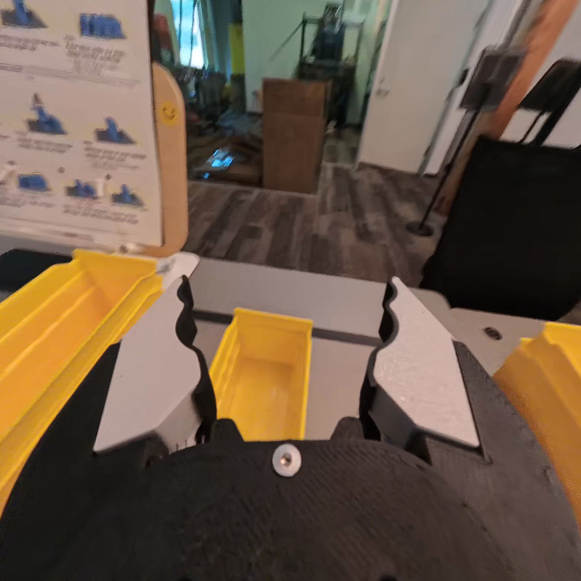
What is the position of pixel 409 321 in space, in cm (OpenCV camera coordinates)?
(4.5, 1.2, 9.2)

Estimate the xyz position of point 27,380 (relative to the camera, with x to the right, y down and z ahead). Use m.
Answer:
(-0.282, 0.096, 0.261)

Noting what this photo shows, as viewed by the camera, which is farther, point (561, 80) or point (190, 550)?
point (561, 80)

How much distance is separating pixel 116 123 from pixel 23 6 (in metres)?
0.130

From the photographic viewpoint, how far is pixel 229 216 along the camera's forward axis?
2203 millimetres

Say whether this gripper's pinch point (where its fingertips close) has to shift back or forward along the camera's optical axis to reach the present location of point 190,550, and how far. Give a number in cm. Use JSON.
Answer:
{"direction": "back", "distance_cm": 11.4}

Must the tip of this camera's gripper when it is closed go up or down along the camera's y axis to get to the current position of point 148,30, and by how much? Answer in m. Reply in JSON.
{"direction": "up", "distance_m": 0.265}

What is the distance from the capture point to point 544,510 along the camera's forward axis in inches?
1.83

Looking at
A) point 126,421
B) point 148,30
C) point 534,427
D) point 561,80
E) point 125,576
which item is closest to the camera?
point 125,576

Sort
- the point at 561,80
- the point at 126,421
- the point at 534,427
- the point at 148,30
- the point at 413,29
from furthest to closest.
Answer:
the point at 413,29 > the point at 561,80 > the point at 534,427 > the point at 148,30 > the point at 126,421

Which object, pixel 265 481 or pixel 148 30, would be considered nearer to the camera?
pixel 265 481

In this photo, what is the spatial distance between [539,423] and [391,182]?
350.1 cm

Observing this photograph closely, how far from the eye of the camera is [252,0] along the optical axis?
4.608 m

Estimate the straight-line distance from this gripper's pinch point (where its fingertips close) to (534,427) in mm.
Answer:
442

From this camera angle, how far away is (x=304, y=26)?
14.326 feet

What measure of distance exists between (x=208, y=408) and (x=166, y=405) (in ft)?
0.050

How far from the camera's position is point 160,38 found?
3.719 meters

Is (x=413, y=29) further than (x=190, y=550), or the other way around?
(x=413, y=29)

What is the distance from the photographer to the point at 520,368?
1.230 feet

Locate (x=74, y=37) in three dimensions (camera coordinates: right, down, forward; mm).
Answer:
(-236, -276, 267)

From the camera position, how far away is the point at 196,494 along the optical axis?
4.5 centimetres

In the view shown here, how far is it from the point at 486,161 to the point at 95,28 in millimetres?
703

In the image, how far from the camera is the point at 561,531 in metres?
0.044

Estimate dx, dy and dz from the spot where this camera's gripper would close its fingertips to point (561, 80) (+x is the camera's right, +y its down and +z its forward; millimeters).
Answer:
(1840, -1407, 1499)

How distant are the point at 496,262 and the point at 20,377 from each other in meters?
0.921

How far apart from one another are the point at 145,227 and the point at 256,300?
0.734ft

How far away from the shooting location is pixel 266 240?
77.20 inches
